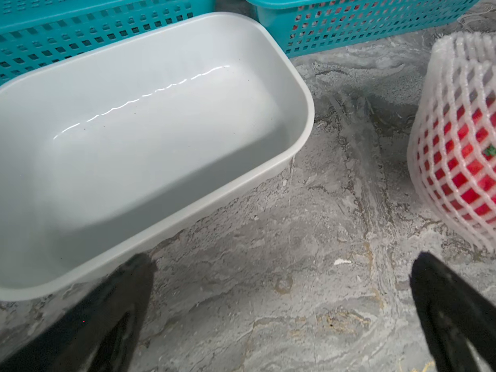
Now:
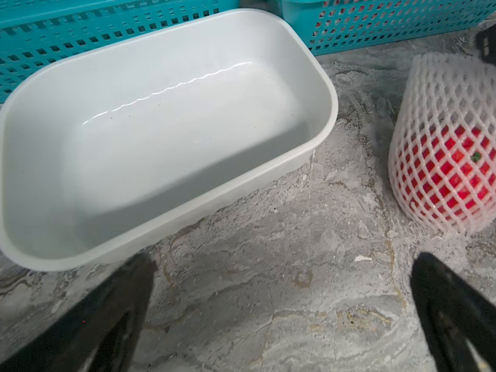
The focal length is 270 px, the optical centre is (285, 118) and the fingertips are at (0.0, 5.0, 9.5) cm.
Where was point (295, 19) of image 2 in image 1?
[271, 24]
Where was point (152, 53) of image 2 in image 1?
[125, 61]
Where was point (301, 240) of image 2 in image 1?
[281, 247]
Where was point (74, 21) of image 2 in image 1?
[38, 32]
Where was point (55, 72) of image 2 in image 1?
[21, 85]
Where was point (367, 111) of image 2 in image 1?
[346, 112]
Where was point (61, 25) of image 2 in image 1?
[24, 37]
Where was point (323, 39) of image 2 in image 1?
[302, 41]
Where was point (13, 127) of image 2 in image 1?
out of view
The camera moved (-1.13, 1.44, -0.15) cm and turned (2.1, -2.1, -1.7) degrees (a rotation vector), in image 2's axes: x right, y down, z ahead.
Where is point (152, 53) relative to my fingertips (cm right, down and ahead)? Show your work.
Match in image 1: (125, 61)
Lens distortion: small
With the camera's turn undone = (125, 61) rotated by (-2.1, 2.1, 1.7) degrees = (141, 68)
Shift in y = 68 - 53 = 15 px
Pixels from centre = 68 - 118 = -50 px
Depth = (focal length * move down - pixels from centre * move ahead) / shift = (270 * 1.44 - (-50) * (-0.15)) / 15 = (388.8 - 7.5) / 15 = 381.3 / 15 = 25.4 cm
Right of the camera ~ -12.6 cm
Down from the camera ~ -5.8 cm
From the fingertips = (right, down, depth) - fingertips = (-12.6, -5.8, 25.4) - (0.0, 5.0, 9.5) = (-12.6, -10.8, 15.9) cm
If I closed now, would that point be between the fingertips? no
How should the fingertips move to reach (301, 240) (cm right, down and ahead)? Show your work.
Match in image 1: (281, 247)
Lens distortion: small
With the camera's turn undone = (281, 247) rotated by (-2.1, 2.1, 1.7) degrees = (287, 259)
Shift in y = 259 - 240 = 19 px
Pixels from centre = 259 - 118 = 141 px
Depth = (focal length * move down - pixels from centre * move ahead) / shift = (270 * 1.44 - 141 * (-0.15)) / 19 = (388.8 - (-21.15)) / 19 = 409.95 / 19 = 21.6 cm
Right of the camera ~ 1.3 cm
Down from the camera ~ 9.2 cm
From the fingertips = (right, down, depth) - fingertips = (1.3, 9.2, 21.6) - (0.0, 5.0, 9.5) = (1.3, 4.2, 12.1) cm
If I closed now, would that point be between the fingertips? no
